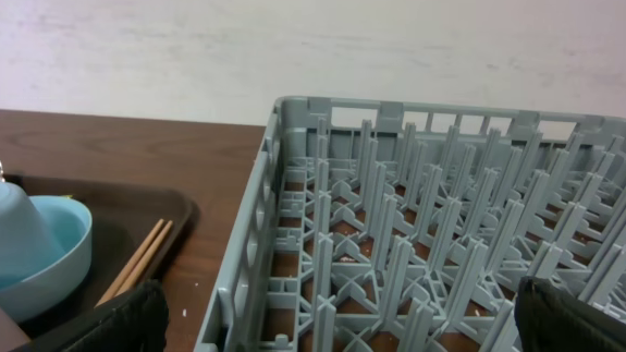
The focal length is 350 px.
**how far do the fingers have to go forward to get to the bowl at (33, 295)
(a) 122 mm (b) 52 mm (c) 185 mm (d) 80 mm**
a

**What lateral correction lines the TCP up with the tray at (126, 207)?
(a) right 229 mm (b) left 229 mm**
b

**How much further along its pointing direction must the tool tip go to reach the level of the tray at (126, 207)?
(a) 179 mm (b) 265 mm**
b

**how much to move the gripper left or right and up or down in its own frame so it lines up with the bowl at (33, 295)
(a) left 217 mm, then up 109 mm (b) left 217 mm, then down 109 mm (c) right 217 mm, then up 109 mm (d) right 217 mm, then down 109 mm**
b

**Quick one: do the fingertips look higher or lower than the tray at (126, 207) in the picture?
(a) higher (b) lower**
b

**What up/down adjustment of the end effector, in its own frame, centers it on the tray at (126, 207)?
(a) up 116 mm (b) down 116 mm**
b

